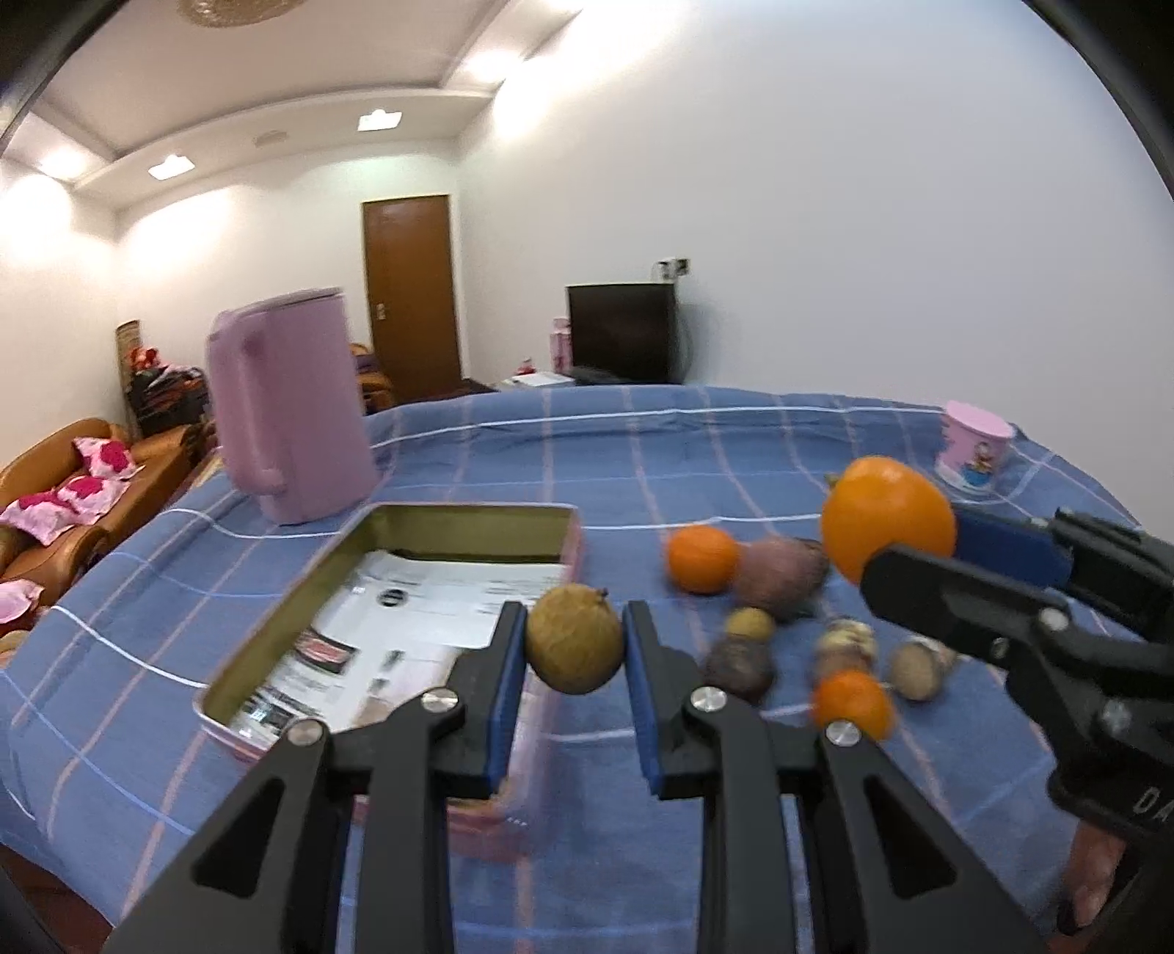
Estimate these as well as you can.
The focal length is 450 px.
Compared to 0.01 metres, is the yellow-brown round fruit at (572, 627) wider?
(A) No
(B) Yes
(B) Yes
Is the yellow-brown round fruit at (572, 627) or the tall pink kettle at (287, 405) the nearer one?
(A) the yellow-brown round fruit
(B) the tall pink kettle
(A) the yellow-brown round fruit
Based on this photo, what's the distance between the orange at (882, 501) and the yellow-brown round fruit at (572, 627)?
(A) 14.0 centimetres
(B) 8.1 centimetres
(B) 8.1 centimetres
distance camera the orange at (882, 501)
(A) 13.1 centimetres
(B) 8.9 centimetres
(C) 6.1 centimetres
(B) 8.9 centimetres
